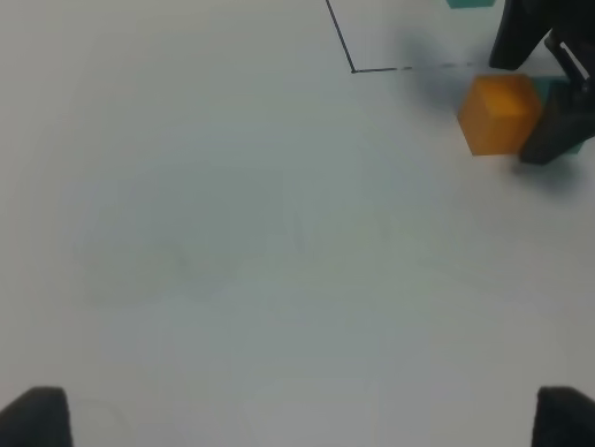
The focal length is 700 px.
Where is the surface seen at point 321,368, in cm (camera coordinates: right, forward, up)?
(1.3, 38.0, -7.9)

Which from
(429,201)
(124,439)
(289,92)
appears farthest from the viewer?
(289,92)

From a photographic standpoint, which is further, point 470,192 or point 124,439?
point 470,192

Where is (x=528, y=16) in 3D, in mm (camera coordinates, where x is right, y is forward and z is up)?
(141, 435, 126)

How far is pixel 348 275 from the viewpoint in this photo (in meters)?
0.420

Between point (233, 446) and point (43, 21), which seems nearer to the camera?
point (233, 446)

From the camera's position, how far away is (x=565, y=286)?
0.432 meters

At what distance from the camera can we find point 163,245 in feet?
1.373

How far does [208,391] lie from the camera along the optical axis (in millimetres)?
364

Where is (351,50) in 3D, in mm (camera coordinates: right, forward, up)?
(42, 552, 136)

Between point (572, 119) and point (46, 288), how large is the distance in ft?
1.061

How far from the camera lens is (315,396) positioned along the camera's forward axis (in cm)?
36.9

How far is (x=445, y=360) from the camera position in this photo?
0.391 m

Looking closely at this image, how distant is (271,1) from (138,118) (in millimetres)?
170

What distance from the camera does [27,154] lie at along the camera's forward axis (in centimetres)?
45.2

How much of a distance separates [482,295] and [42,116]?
1.018 ft

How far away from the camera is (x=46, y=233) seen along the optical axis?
41.5cm

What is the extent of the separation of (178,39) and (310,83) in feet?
0.353

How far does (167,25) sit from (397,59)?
18.1cm

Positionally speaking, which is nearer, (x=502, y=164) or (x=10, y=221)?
(x=10, y=221)

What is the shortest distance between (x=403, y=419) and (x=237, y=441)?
0.088 meters

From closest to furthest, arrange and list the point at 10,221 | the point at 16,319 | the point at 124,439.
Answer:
the point at 124,439 → the point at 16,319 → the point at 10,221

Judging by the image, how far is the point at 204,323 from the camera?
389 millimetres
